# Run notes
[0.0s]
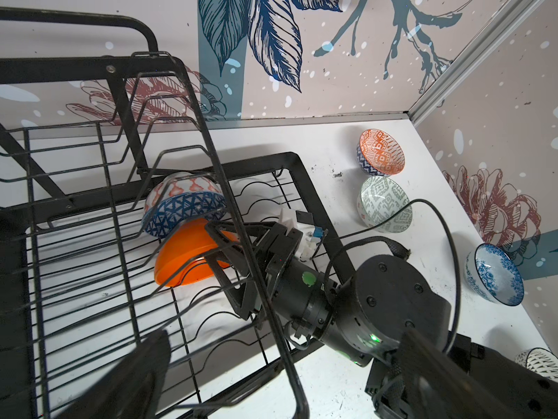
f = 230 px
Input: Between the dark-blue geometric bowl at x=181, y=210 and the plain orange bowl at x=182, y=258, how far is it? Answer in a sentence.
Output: distance from the plain orange bowl at x=182, y=258 to the dark-blue geometric bowl at x=181, y=210 is roughly 6.3 cm
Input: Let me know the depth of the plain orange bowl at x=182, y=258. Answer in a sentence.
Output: The z-distance from the camera to the plain orange bowl at x=182, y=258 is 27.4 cm.
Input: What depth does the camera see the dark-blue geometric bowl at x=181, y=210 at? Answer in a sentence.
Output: The dark-blue geometric bowl at x=181, y=210 is at a depth of 30.7 cm.
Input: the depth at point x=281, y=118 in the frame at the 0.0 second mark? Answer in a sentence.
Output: Point x=281, y=118 in the frame at the 0.0 second mark lies at roughly 59.0 cm from the camera.
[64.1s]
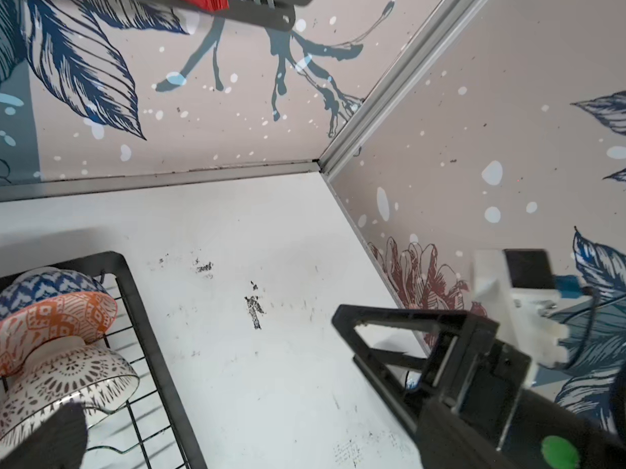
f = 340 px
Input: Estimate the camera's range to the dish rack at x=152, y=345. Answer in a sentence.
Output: From the lens, the dish rack at x=152, y=345 is about 33.0 cm away.
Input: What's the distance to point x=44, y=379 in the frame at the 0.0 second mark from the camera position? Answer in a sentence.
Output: Point x=44, y=379 in the frame at the 0.0 second mark lies at roughly 14.2 cm from the camera.
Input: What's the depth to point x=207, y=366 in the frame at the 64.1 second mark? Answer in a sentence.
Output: Seen from the camera, point x=207, y=366 in the frame at the 64.1 second mark lies at a depth of 41.3 cm.
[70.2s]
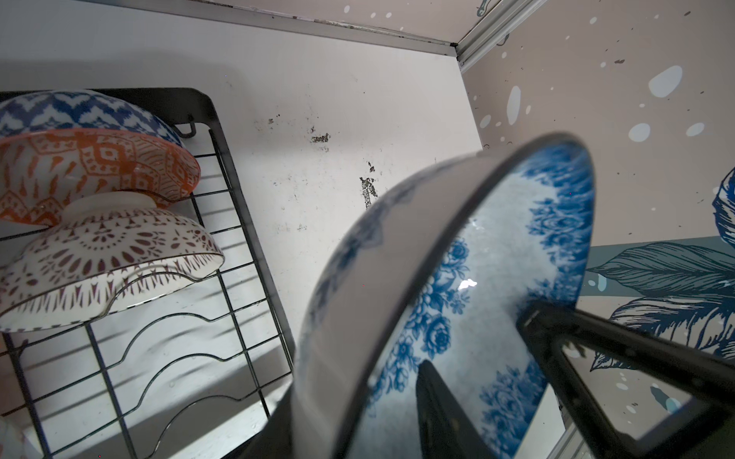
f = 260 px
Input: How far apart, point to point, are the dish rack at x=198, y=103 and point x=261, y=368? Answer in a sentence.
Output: Going straight from the dish rack at x=198, y=103 to point x=261, y=368 covers 24.0 cm.
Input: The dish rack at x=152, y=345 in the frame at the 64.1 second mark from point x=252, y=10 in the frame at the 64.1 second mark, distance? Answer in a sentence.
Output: distance from the dish rack at x=152, y=345 in the frame at the 64.1 second mark to point x=252, y=10 in the frame at the 64.1 second mark is roughly 30.1 cm
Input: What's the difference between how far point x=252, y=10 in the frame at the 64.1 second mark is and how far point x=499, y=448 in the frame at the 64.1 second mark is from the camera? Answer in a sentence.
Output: The front-to-back separation from point x=499, y=448 in the frame at the 64.1 second mark back to point x=252, y=10 in the frame at the 64.1 second mark is 4.6 cm.
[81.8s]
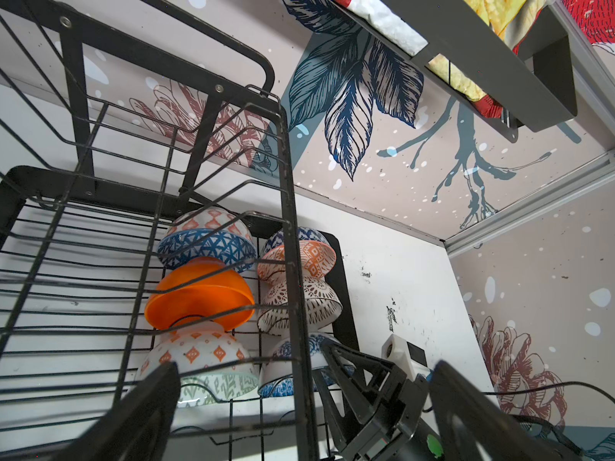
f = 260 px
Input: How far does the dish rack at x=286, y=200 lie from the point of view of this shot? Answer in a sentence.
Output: Measured from the camera, the dish rack at x=286, y=200 is 17.9 cm away.
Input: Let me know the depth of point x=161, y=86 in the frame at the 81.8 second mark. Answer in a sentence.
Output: The z-distance from the camera to point x=161, y=86 in the frame at the 81.8 second mark is 40.3 cm.
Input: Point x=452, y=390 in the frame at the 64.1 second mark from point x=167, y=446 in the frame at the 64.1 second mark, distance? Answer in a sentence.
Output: Measured in 3D, the distance from point x=452, y=390 in the frame at the 64.1 second mark to point x=167, y=446 in the frame at the 64.1 second mark is 30.5 cm.
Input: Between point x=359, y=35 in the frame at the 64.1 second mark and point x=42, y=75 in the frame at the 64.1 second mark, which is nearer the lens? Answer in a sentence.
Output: Between point x=42, y=75 in the frame at the 64.1 second mark and point x=359, y=35 in the frame at the 64.1 second mark, the one closer to the camera is point x=42, y=75 in the frame at the 64.1 second mark.
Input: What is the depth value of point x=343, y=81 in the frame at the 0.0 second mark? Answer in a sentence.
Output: Relative to the camera, point x=343, y=81 in the frame at the 0.0 second mark sits at a depth of 56.1 cm.
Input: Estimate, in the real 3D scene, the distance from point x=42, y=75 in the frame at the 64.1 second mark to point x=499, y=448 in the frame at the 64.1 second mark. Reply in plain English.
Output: Straight-line distance, point x=42, y=75 in the frame at the 64.1 second mark to point x=499, y=448 in the frame at the 64.1 second mark: 48.6 cm.
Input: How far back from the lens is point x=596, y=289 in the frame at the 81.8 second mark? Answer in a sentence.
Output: Measured from the camera, point x=596, y=289 in the frame at the 81.8 second mark is 53.9 cm away.
